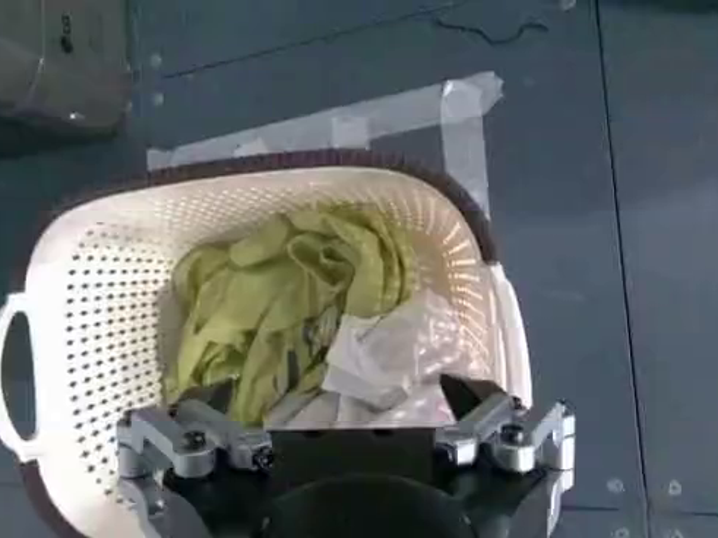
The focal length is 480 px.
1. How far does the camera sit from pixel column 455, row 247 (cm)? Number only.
36.3
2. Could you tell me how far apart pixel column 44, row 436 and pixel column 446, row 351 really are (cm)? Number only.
35.3
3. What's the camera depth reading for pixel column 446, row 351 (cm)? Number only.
41.0
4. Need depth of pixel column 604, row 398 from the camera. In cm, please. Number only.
46.1
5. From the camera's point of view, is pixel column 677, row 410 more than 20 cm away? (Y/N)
Y.
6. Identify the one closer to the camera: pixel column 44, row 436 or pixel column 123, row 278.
pixel column 44, row 436
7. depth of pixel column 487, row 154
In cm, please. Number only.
47.5
